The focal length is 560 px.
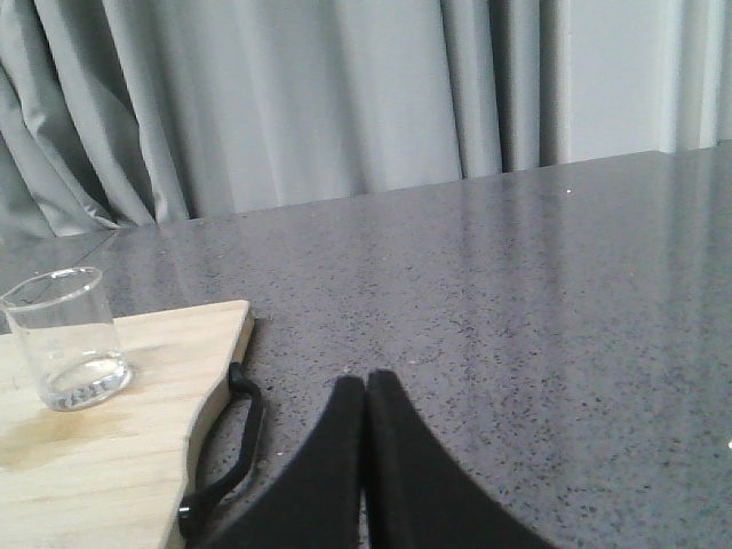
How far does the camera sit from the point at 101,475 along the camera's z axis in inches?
9.25

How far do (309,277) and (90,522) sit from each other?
271mm

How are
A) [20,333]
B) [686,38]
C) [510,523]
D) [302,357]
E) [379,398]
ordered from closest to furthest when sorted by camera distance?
[510,523] → [379,398] → [20,333] → [302,357] → [686,38]

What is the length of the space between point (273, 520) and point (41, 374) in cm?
26.1

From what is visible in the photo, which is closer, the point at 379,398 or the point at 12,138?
the point at 379,398

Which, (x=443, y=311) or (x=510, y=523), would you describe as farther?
(x=443, y=311)

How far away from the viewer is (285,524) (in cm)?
6.5

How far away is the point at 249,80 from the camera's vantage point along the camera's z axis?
65.9cm

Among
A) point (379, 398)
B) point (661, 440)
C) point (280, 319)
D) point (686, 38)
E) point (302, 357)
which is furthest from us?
point (686, 38)

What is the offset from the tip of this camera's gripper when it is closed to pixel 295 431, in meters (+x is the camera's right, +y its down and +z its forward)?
(-0.037, 0.051, 0.157)

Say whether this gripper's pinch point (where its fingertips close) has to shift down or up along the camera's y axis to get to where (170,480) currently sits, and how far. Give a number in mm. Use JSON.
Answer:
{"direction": "down", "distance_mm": 55}

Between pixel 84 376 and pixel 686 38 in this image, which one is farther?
pixel 686 38

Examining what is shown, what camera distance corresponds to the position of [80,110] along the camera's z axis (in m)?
0.64

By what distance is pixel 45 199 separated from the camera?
687 mm

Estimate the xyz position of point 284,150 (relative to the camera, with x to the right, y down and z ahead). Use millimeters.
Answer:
(-104, -135, 676)

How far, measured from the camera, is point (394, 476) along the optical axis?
76 millimetres

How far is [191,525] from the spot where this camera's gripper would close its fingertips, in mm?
137

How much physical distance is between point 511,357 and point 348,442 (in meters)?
0.24

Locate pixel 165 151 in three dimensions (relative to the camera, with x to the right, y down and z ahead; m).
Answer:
(-0.243, -0.131, 0.668)

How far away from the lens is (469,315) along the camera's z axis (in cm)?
36.1

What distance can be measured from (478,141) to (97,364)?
1.707ft

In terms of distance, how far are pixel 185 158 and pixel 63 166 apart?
135 mm

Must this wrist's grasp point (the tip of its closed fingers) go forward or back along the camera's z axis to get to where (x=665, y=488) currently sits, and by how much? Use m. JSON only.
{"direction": "forward", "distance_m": 0.094}

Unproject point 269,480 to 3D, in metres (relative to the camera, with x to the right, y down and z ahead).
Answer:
(-0.044, 0.095, 0.245)

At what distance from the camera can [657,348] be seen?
29.8 cm

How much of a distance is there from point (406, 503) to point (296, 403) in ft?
0.77

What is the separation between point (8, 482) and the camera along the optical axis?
0.24 m
